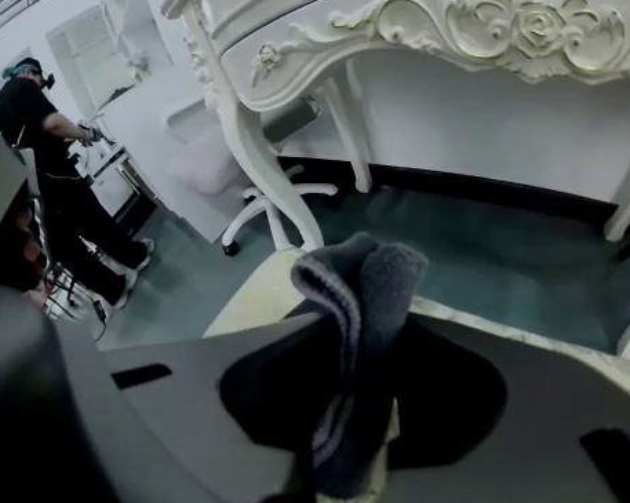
> Do you have the seat in sight? Write 1 for yes and 0 for no.
1
